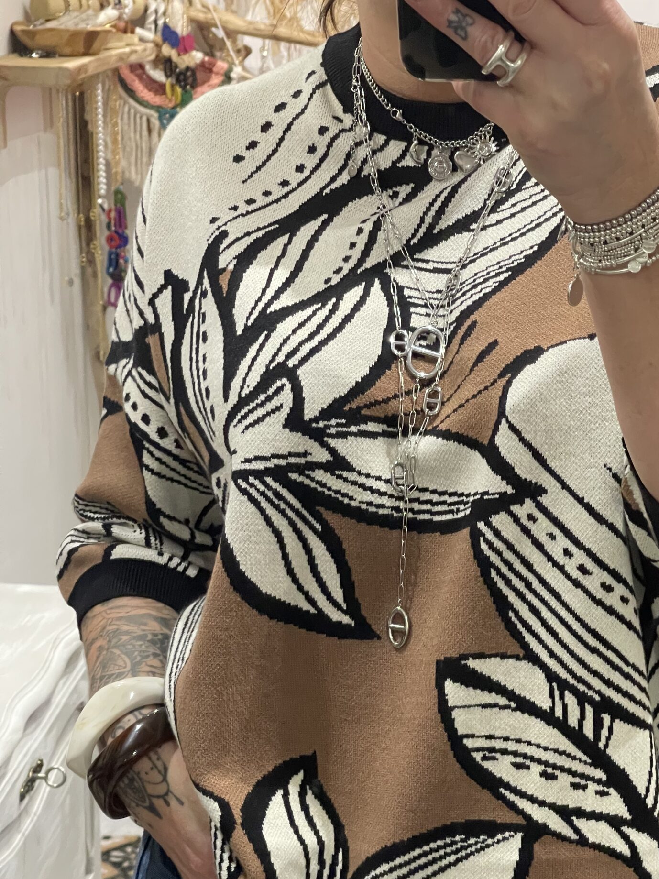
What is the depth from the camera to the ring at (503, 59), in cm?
117.0
